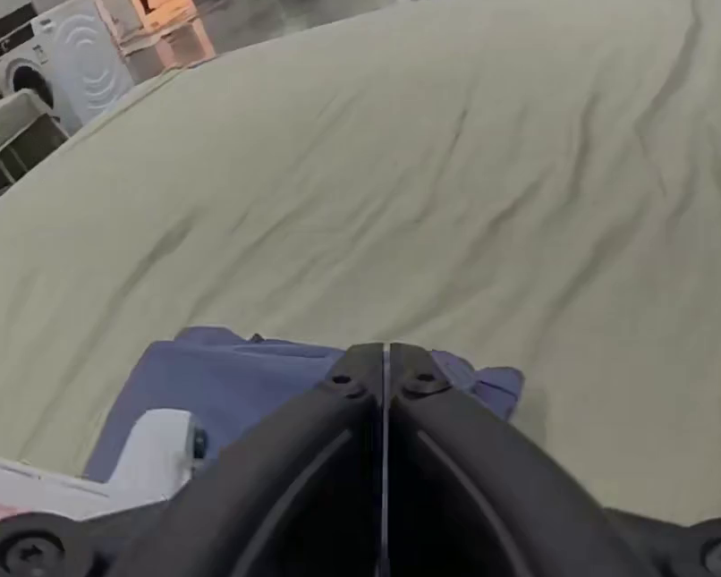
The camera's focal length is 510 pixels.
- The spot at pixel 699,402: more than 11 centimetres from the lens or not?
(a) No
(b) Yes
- b
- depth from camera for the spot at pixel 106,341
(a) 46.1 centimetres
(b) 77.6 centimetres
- a
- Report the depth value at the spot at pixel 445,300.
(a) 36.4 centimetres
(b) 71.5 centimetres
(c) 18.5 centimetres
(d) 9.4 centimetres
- a
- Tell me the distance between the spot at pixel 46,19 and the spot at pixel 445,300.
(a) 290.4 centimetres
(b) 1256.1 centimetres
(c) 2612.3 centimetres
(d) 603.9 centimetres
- a
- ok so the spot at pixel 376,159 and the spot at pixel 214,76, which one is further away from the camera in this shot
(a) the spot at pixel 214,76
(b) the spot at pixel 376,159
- a
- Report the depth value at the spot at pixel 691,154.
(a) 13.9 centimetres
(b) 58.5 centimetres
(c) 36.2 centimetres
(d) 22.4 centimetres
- c
